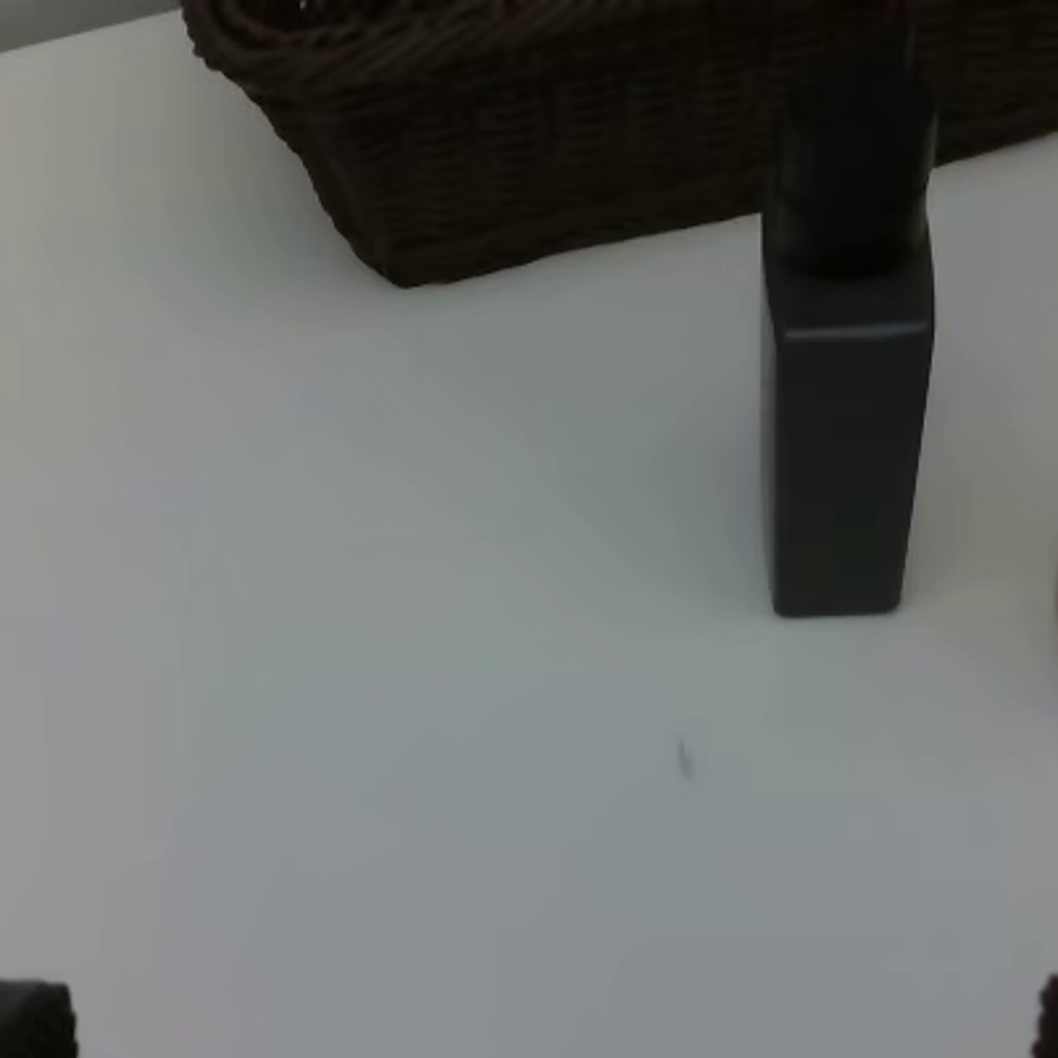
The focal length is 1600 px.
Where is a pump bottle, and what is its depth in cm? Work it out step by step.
Location: (854, 396)
Edges: (768, 310), (931, 313)
Size in pixels = √((931 − 768)² + (313 − 310)²) = 163 px
Actual size ≈ 3.4 cm
Distance = focal length × actual size / size in pixels = 1600 × 3.4 / 163 = 33.4 cm
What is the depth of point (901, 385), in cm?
35.3
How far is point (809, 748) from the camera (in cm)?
40.4
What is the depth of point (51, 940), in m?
0.40
